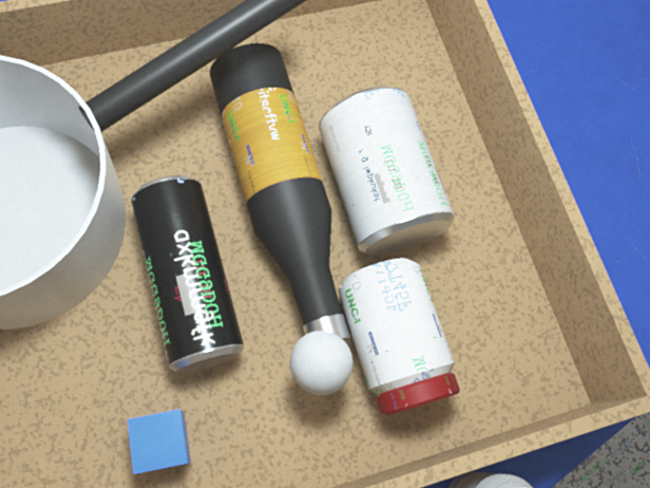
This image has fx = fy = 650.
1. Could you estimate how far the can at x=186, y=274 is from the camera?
about 44 cm
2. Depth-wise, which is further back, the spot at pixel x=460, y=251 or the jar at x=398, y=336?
the spot at pixel x=460, y=251
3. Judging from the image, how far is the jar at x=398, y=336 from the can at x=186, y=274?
about 15 cm
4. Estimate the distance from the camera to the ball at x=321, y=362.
about 41 cm
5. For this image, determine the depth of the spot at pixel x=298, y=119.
about 49 cm
